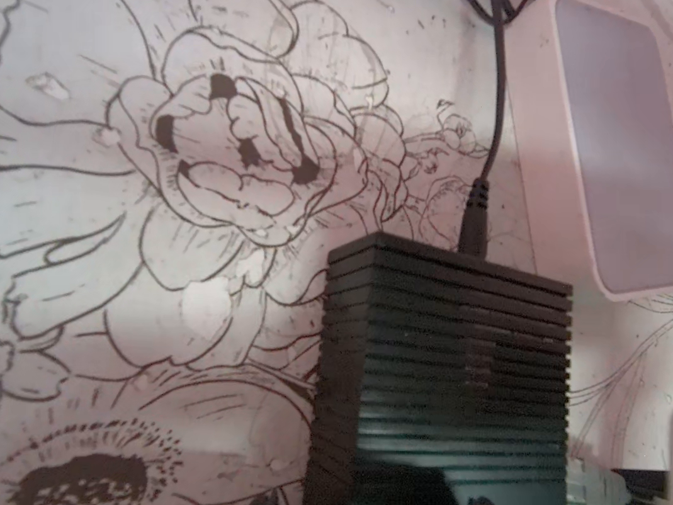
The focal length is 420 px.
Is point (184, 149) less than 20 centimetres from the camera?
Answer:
Yes
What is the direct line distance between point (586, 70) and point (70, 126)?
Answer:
Around 156 millimetres
